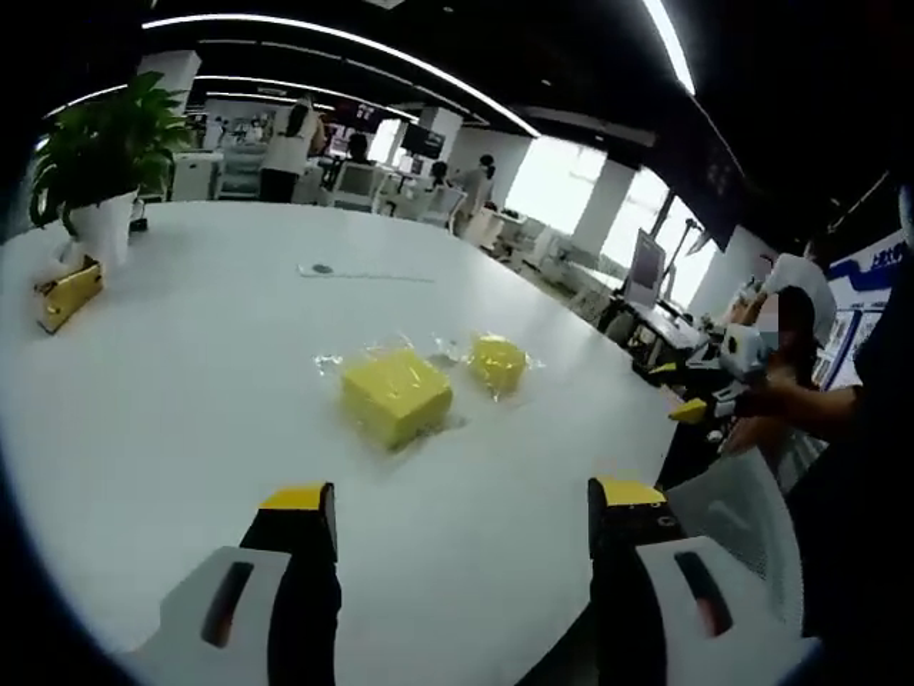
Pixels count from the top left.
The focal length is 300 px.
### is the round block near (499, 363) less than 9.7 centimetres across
yes

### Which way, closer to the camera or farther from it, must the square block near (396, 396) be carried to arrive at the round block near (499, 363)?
farther

